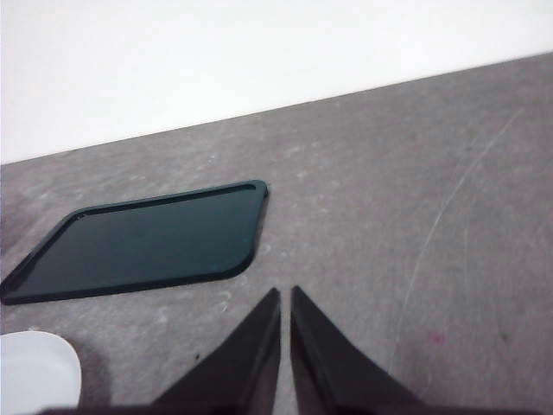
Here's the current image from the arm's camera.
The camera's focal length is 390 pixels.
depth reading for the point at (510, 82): 21.9 inches
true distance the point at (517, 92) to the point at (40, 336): 23.6 inches
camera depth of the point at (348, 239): 13.4 inches
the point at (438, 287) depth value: 10.7 inches
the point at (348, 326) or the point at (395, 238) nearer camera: the point at (348, 326)
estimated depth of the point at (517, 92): 20.5 inches
